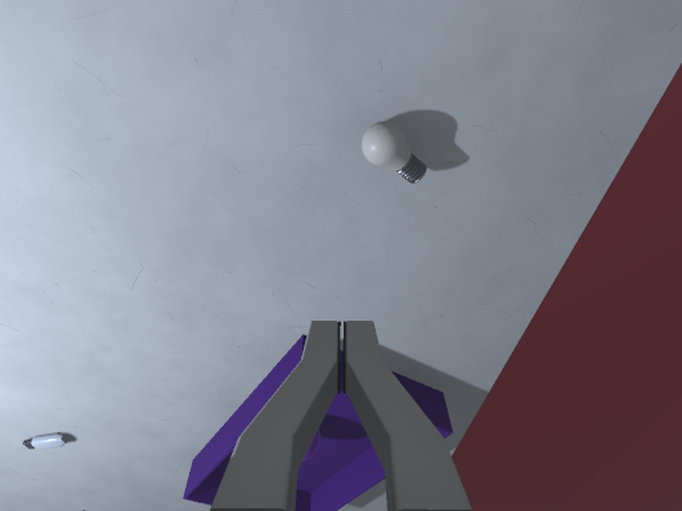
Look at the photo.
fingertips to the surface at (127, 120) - 7.3 inches
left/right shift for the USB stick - Left: 11.8 inches
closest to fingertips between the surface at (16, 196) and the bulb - The bulb
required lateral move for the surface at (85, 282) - Left
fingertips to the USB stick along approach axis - 4.4 inches
